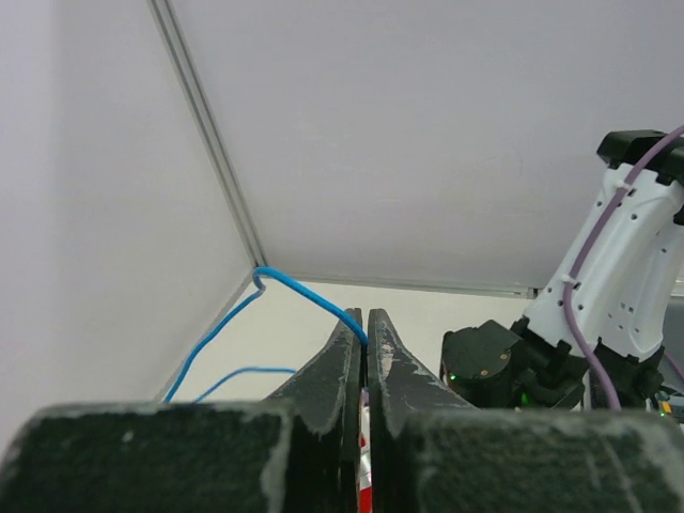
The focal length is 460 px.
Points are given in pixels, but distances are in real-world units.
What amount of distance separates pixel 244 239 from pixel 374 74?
0.514 meters

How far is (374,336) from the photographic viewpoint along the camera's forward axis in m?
0.113

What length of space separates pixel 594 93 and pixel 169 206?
765mm

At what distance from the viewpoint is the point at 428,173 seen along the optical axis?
86.8 cm

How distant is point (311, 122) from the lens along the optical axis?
2.908 ft

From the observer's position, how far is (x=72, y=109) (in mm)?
713

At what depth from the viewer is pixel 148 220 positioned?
33.64 inches

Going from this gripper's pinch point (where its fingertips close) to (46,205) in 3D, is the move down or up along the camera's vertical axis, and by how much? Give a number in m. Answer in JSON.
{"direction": "up", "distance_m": 0.092}

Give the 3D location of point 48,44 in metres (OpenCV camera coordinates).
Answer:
(-0.414, -0.301, 0.676)

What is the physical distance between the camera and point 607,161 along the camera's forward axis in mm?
415

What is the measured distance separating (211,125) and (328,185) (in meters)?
0.269

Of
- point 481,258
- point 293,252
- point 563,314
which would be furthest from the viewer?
point 293,252

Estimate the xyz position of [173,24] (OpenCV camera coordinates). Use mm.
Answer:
(-307, -425, 861)

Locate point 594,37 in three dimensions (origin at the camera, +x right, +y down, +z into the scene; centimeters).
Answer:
(36.6, -31.7, 64.1)

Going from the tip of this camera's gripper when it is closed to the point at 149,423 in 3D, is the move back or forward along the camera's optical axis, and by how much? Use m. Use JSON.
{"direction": "back", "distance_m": 0.115}

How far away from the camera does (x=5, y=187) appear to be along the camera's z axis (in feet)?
2.080

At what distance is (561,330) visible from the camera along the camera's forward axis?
16.13 inches

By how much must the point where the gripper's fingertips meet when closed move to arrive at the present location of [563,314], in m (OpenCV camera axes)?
(0.196, 0.035, 0.262)

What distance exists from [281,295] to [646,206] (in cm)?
76.9

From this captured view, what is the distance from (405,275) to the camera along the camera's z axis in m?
1.036

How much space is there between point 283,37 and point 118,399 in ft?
2.243

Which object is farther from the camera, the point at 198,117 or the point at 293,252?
the point at 293,252

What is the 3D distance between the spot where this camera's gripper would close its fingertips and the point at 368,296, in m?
0.816

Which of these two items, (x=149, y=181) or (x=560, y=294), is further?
(x=149, y=181)

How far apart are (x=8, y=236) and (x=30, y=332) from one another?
137 millimetres

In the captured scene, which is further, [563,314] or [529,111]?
[529,111]

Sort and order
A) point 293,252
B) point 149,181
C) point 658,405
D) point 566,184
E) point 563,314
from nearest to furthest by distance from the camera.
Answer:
point 563,314
point 658,405
point 566,184
point 149,181
point 293,252
